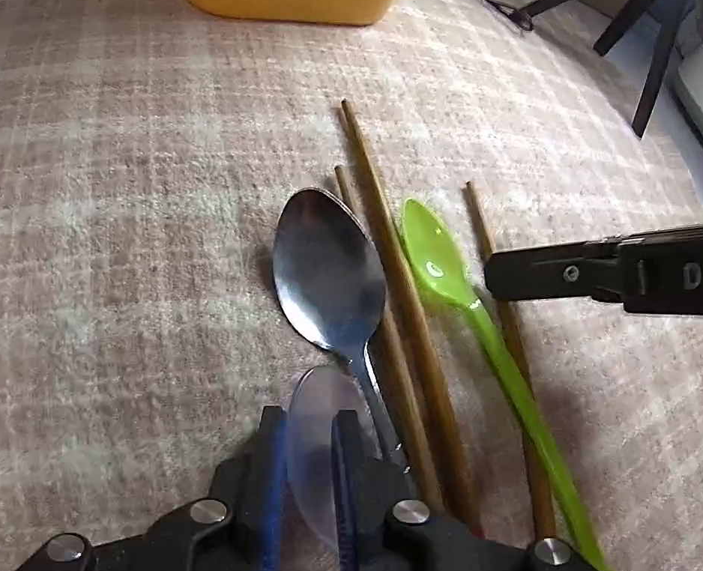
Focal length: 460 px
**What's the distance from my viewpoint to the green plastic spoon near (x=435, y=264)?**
17 centimetres

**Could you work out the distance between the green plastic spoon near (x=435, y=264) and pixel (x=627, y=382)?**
12 centimetres

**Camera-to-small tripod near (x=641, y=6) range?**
32 centimetres

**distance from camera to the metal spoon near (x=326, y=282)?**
14 centimetres

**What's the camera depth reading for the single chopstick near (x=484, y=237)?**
19 centimetres

